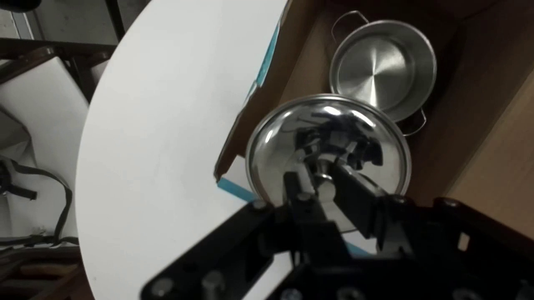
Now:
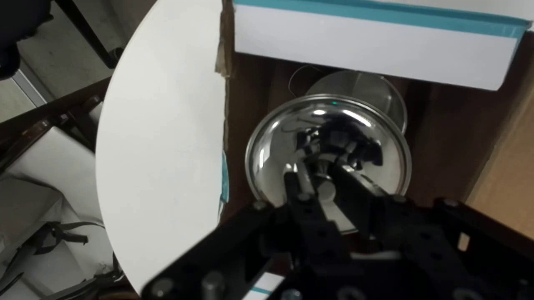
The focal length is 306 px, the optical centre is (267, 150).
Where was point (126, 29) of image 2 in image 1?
hidden
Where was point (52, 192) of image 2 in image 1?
[21, 130]
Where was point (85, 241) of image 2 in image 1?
[32, 197]
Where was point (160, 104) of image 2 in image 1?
[191, 37]
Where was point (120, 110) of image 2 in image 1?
[149, 34]
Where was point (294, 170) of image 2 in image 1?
moved
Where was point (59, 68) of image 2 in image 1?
[67, 35]
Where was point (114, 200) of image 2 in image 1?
[101, 131]
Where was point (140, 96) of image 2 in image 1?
[175, 24]
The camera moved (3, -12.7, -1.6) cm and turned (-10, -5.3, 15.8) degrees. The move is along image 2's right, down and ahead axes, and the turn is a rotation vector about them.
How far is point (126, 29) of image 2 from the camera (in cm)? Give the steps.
Same point in image 1: hidden, so can't triangulate
Depth ~ 114.6 cm
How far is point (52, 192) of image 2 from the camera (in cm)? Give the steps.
Same point in image 1: (21, 130)
Lens distortion: small
With the camera's turn undone = (21, 130) rotated by (10, 5.3, -15.8) degrees = (59, 140)
Parallax in y = 140 - 192 = -52 px
Pixels from centre = 140 - 150 = -10 px
Depth = (focal length * move down - pixels from centre * move ahead) / parallax = (306 * (-12.7) - (-10) * (-1.6)) / (-52) = (-3886.2 - 16) / (-52) = -3902.2 / (-52) = 75.0 cm
